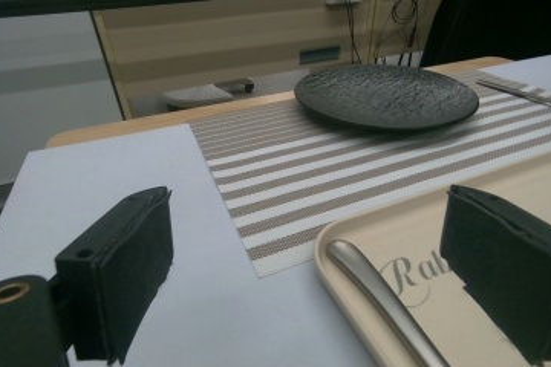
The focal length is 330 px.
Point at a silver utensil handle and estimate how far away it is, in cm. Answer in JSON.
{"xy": [348, 257], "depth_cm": 20.2}
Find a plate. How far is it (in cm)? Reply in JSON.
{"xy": [386, 97], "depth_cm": 41.2}
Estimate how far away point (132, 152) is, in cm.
33.8
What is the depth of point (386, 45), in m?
1.647
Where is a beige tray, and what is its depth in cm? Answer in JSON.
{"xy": [544, 184], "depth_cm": 26.5}
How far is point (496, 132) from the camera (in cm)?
34.5
